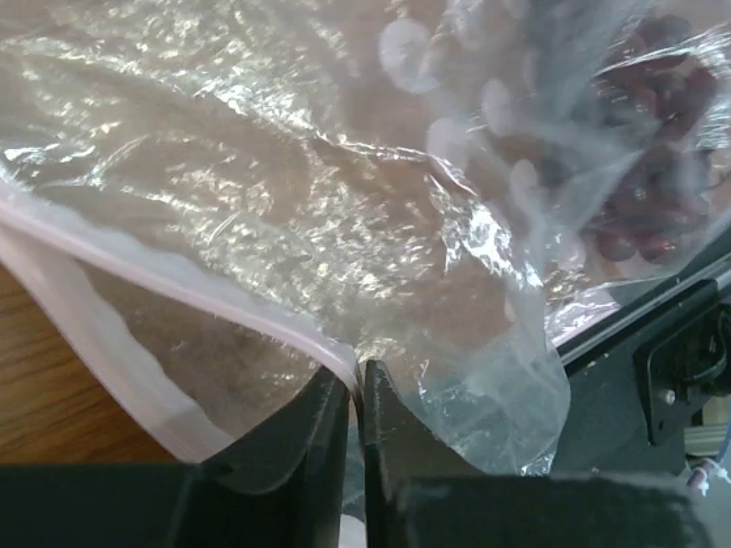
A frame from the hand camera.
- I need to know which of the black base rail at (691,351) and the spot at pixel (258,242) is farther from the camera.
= black base rail at (691,351)
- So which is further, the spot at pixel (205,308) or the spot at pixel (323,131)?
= spot at pixel (323,131)
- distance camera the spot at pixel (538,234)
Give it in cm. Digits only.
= 23.7
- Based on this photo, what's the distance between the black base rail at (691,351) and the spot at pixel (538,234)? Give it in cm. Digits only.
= 19.8
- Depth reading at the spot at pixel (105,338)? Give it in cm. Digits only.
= 14.4
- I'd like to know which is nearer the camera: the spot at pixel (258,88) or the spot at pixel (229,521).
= spot at pixel (229,521)
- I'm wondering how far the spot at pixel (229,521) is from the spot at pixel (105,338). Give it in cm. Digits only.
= 11.9
